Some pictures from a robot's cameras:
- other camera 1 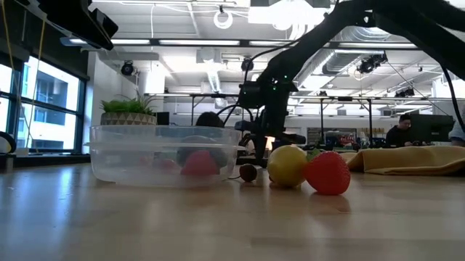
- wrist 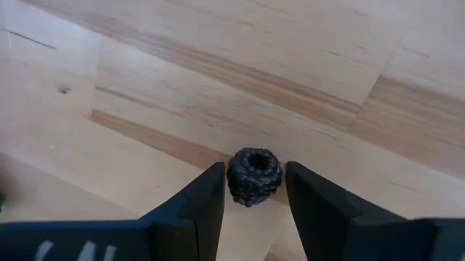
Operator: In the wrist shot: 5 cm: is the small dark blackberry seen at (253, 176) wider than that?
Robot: no
